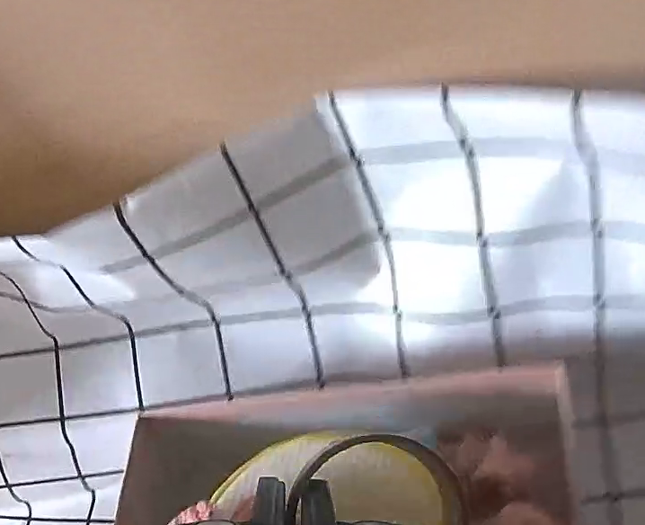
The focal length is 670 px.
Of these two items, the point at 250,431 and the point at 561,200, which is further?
the point at 250,431

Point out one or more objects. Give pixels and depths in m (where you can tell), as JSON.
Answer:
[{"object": "thin dark loop strap", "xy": [387, 449]}, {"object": "box", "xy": [181, 439], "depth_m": 0.304}]

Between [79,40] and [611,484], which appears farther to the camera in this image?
[611,484]

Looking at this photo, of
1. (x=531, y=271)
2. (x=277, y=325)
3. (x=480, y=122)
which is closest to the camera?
(x=480, y=122)

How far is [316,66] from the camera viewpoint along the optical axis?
0.244 m

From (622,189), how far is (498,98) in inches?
2.22

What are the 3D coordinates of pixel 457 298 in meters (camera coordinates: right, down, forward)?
(0.059, 0.015, 0.288)

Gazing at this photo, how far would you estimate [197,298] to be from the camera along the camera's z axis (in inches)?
12.13

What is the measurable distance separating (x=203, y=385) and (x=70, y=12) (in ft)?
0.639

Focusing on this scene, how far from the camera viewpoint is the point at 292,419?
29.2cm

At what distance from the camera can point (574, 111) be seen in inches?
8.16

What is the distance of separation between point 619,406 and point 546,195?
0.123m

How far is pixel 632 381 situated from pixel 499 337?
72 millimetres

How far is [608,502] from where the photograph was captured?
0.274 meters

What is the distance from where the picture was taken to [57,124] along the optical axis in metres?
0.270

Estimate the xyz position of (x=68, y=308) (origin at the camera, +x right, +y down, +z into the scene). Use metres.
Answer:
(-0.126, 0.021, 0.317)

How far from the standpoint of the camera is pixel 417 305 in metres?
0.301

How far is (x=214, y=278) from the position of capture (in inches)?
11.45
